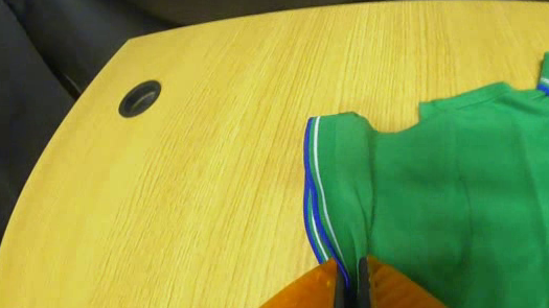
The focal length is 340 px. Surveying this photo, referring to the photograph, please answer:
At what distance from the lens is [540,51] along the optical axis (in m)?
0.187

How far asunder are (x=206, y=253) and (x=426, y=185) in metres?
0.128

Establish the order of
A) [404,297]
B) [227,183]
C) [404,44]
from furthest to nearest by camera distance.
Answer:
[404,44] → [227,183] → [404,297]

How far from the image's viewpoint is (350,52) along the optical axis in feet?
0.827

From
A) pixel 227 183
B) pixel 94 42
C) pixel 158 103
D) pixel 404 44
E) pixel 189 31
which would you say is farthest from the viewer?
pixel 94 42

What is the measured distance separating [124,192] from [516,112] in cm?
27.6

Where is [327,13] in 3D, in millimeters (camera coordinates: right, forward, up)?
(47, 303, 159)

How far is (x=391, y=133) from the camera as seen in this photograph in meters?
0.185

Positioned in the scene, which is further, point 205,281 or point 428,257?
point 205,281

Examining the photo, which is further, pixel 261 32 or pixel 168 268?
pixel 261 32

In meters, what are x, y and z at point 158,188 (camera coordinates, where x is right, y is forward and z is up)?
(-0.083, 0.228, -0.028)

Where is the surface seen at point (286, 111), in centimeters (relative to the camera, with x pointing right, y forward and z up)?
(0.8, 23.3, 3.4)

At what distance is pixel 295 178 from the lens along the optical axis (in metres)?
0.194

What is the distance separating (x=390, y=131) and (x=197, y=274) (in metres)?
0.149

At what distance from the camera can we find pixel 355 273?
140 millimetres

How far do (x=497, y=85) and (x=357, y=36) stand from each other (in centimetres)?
13.4

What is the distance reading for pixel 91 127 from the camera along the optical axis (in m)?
0.313

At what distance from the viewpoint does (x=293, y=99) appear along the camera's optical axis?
23.8cm

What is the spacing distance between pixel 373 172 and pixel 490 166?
0.064 metres

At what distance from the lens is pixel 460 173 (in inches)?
6.02

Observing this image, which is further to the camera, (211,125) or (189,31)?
(189,31)

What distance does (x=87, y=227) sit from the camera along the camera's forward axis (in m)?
0.228

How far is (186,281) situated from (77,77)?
22.20 inches
